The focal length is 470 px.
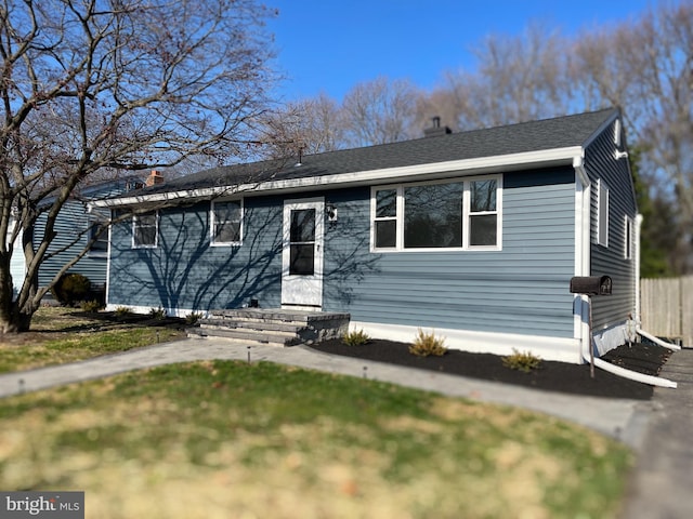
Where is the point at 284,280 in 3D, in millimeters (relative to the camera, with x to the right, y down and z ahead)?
(-1352, 459, 10156)

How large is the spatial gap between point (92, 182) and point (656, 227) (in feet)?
80.2

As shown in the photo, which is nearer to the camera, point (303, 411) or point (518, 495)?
point (518, 495)

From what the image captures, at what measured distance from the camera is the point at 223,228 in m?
11.2

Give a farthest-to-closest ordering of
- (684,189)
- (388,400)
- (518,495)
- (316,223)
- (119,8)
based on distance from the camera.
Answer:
(684,189) > (316,223) > (119,8) > (388,400) > (518,495)

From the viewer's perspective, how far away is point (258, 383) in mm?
5512

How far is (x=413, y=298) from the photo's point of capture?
862cm

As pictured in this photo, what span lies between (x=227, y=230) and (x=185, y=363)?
5.20 meters

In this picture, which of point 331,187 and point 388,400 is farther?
point 331,187

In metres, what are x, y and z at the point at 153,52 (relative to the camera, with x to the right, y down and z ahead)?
(-3.32, -3.56, 8.02)

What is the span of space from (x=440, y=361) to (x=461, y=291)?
1619 mm

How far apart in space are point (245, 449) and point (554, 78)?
27.0 meters

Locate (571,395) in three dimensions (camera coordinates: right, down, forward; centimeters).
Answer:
(258, 156, 536)

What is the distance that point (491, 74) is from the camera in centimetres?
2692

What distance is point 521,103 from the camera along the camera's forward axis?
25.8 m

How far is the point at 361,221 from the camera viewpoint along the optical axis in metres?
9.29

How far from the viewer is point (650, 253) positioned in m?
20.3

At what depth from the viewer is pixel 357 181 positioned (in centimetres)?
888

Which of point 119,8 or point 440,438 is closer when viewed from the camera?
point 440,438

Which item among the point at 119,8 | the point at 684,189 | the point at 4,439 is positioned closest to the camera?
the point at 4,439

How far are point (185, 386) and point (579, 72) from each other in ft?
85.7

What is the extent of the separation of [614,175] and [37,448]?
1092cm

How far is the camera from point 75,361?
6523mm
